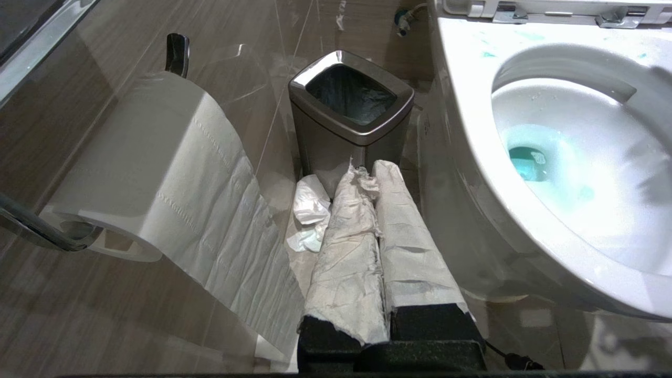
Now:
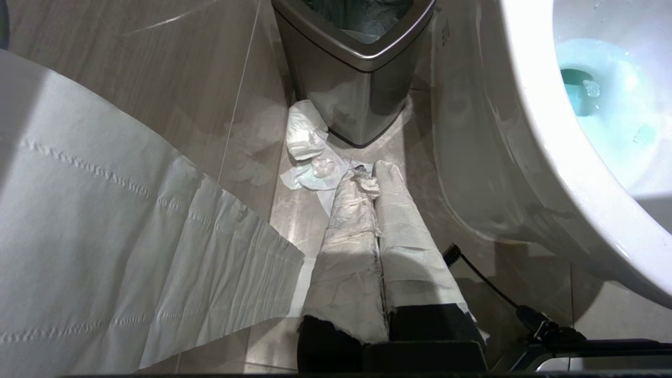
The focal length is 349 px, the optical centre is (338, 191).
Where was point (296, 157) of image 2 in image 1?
[302, 222]
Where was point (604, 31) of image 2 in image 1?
[542, 119]
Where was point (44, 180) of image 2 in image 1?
[194, 139]
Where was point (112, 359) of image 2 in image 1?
[196, 266]
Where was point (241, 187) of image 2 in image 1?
hidden
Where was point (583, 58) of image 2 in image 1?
[531, 138]
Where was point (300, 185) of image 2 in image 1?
[304, 247]
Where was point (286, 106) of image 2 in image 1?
[295, 181]
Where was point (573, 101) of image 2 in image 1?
[530, 170]
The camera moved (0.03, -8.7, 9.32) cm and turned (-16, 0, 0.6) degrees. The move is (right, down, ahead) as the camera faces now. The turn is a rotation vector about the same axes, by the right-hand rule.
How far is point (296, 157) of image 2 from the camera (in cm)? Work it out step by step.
Same point in image 1: (302, 222)
Lens distortion: small
With the camera's turn undone = (302, 222) rotated by (16, 0, -0.6) degrees = (301, 124)
Disparity in y = 124 - 157 = -33 px
Pixels from centre = 124 - 191 = -67 px
Depth = (focal length · move down - pixels from centre · move ahead) / disparity = (349 · (-8.7) - (-67) · 9.32) / (-33) = (-3036.3 - (-624.44)) / (-33) = -2411.86 / (-33) = 73.1 cm
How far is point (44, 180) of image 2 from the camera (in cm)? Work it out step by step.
Same point in image 1: (194, 139)
Lens distortion: small
With the camera's turn undone = (194, 139) rotated by (16, 0, -0.6) degrees = (180, 34)
Disparity in y = 34 - 180 = -146 px
Pixels from centre = 34 - 191 = -157 px
Depth = (focal length · move down - pixels from centre · move ahead) / disparity = (349 · (-8.7) - (-157) · 9.32) / (-146) = (-3036.3 - (-1463.24)) / (-146) = -1573.06 / (-146) = 10.8 cm
